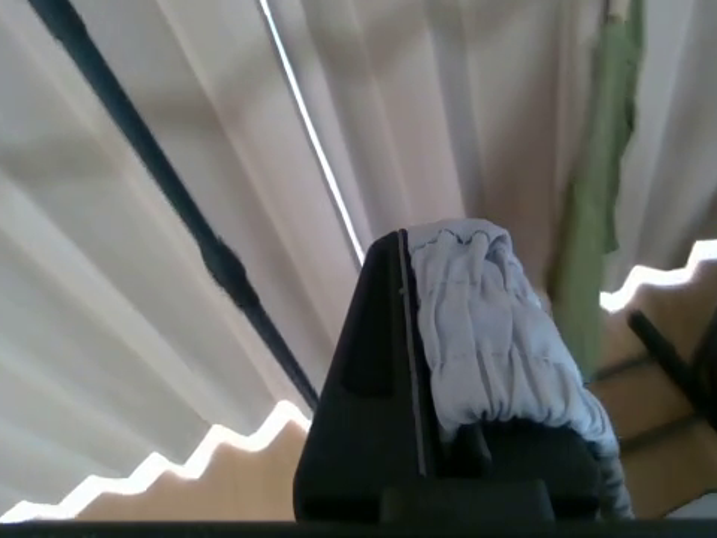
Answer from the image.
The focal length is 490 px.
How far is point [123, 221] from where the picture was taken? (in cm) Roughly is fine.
Roughly 70cm from the viewpoint.
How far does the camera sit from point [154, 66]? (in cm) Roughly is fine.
Maybe 57cm.
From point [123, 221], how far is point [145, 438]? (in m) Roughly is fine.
About 0.61m, straight-line.
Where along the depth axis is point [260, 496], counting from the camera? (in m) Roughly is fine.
Roughly 1.15m from the viewpoint.
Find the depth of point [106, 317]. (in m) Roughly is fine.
It's roughly 0.82m from the lens.
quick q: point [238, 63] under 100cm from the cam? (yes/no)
yes
